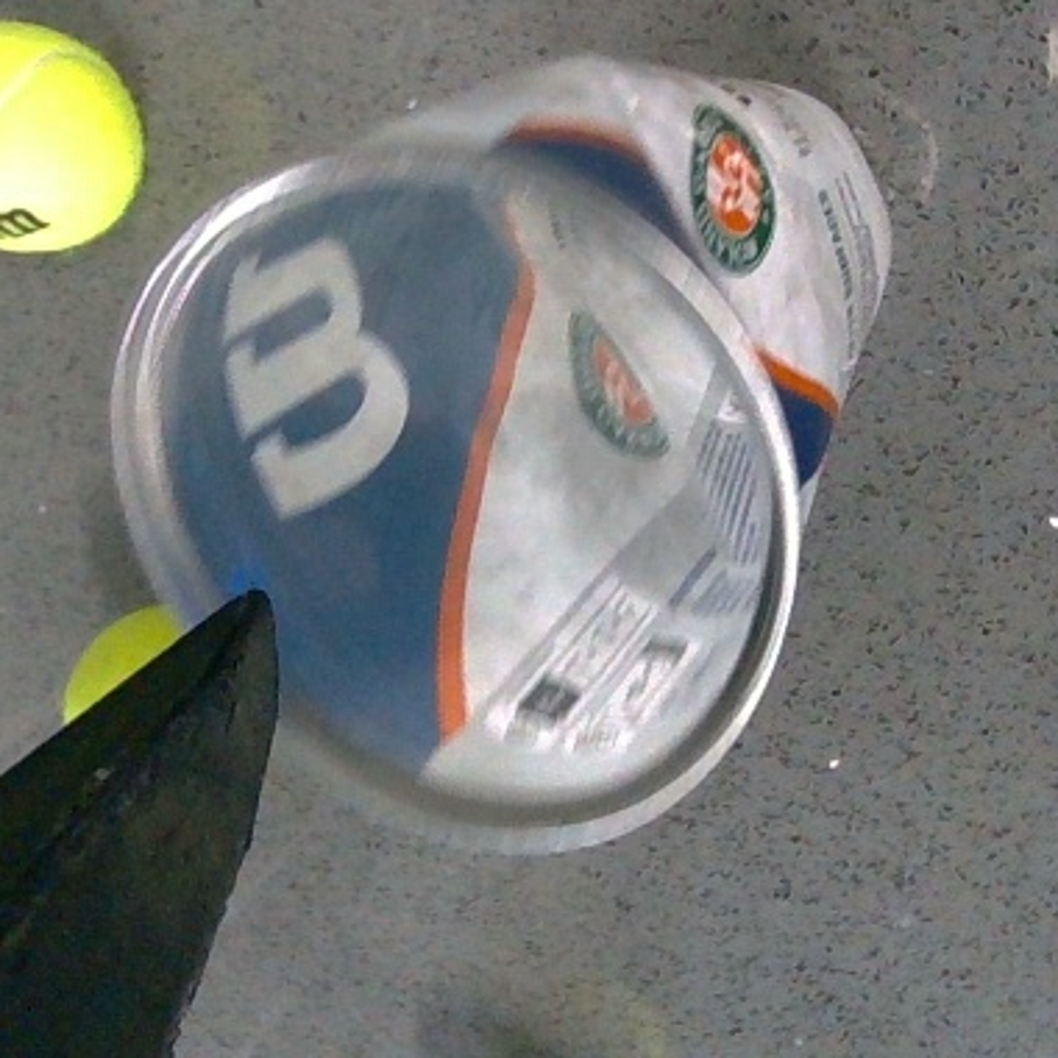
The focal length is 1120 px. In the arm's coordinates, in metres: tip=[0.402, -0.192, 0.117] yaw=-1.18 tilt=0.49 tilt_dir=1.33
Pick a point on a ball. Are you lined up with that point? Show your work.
Ball: pixel (18, 140)
Going straight down, the gripper lands at: (959, 316)
Error right in the picture: about -0.252 m
Error up in the picture: about 0.039 m
Picture right, in the arm's axes = (cos(yaw), sin(yaw)) = (cos(-1.18), sin(-1.18)) = (0.381, -0.925)
Picture up, in the arm's axes = (-sin(yaw), cos(yaw)) = (0.925, 0.381)
Move = error right * picture right + error up * picture up = -0.252 * (0.381, -0.925) + 0.039 * (0.925, 0.381) = (-0.060, 0.248) m
Target = tip + move = (0.402, -0.192) + (-0.060, 0.248) = (0.342, 0.056) m
Length of the move = sqrt((-0.060)^2 + 0.248^2) = 0.255 m
Lined up (within 0.02 m)? 0.255 >= 0.02, so no
